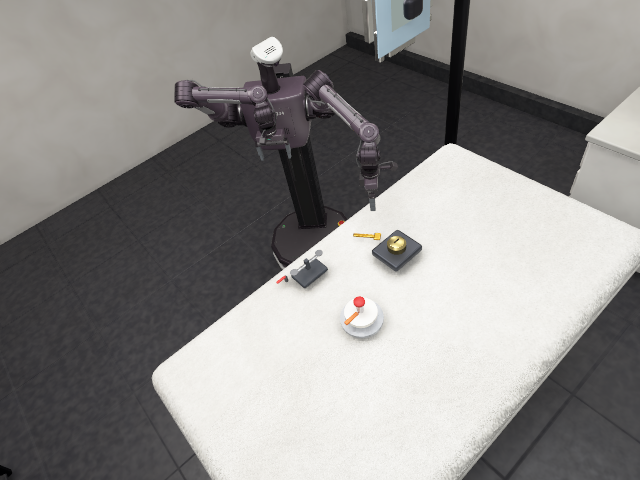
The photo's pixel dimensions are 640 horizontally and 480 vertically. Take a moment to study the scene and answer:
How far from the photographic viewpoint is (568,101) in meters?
3.379

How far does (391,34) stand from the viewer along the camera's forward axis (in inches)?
80.19

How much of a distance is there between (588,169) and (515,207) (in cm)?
76.1

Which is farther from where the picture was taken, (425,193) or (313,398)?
(425,193)

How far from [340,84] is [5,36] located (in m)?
2.693

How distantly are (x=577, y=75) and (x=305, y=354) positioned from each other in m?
2.986

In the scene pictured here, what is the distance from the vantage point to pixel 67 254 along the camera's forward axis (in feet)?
11.031

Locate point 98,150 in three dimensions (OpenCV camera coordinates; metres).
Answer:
(-1.845, -0.745, 3.686)

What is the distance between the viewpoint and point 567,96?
11.031 ft

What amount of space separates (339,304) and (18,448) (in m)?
2.066

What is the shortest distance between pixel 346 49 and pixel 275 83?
3241 mm

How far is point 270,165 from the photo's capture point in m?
3.688

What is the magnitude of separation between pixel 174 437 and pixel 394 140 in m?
2.667

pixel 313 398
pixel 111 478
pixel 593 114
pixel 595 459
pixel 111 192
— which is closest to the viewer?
pixel 313 398

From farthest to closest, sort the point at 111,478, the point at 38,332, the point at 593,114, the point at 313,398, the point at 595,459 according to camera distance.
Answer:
the point at 593,114
the point at 38,332
the point at 111,478
the point at 595,459
the point at 313,398

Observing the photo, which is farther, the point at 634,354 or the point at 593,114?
the point at 593,114

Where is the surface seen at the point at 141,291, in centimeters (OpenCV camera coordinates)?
(-121.4, 35.0, 301.1)

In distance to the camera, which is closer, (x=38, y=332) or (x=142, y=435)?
(x=142, y=435)

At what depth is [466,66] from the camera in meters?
3.902

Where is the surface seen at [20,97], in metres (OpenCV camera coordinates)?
(-2.122, -1.009, 3.135)

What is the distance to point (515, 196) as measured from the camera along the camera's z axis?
1.919 m

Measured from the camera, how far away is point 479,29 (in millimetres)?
3595

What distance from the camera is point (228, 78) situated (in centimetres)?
414.1
